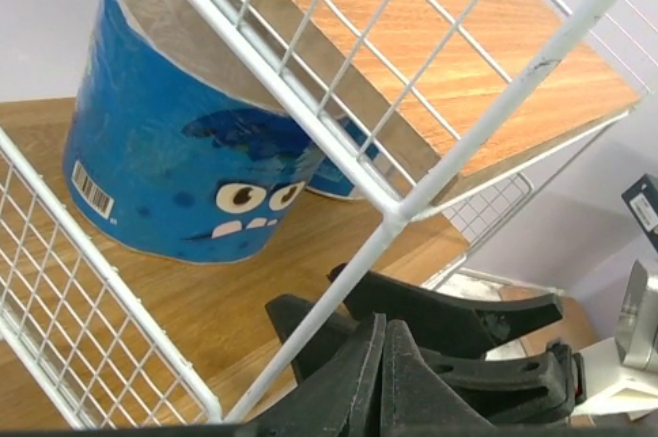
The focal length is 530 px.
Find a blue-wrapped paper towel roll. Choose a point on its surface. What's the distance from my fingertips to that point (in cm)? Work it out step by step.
Where the fingertips would meet: at (384, 334), depth ≈ 14.9 cm
Blue-wrapped paper towel roll: at (188, 164), depth ≈ 20.3 cm
Ahead = object depth − fingertip depth = 20.3 − 14.9 = 5.4 cm
Right of the fingertips ≈ -7.7 cm
Down from the fingertips ≈ -5.8 cm
Straight-line distance = √(ahead² + right² + down²) = √(5.4² + (-7.7)² + (-5.8)²) = 11.0 cm
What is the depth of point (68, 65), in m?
0.511
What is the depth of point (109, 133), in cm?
20.0
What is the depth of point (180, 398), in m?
0.214
